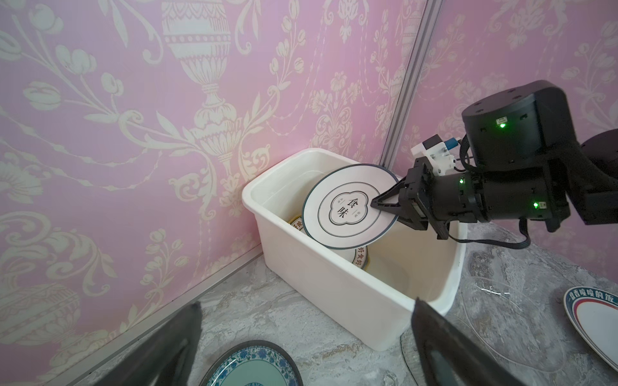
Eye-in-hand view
Prompt: what is distance between the spot at pixel <350, 38> and the spot at pixel <294, 240>
I need it in centimeters. Digits only.
Response: 39.3

Prompt: what is distance between the spot at pixel <161, 295> and the white dark-rimmed plate near <348, 206>
I need it in centimeters. Digits only.
Response: 37.2

Prompt: what is distance between the spot at pixel <295, 151> and the spot at pixel <302, 277>
I need it in centimeters. Digits only.
Response: 24.2

Prompt: what is distance between the spot at pixel <497, 330> and the spot at pixel <370, 217>
I need it in centimeters. Digits only.
Response: 30.8

Prompt: Give the depth of the white dark-rimmed plate near <348, 206> relative to the camera. I need it in centimeters. Digits only.
Response: 39.0

Prompt: How far is the spot at pixel <295, 151> from me, looking through this camera, in centimeters? Digits only.
Response: 47.7

Prompt: Less than 80 centimetres between the lens and the spot at pixel <161, 295>?
Response: Yes.

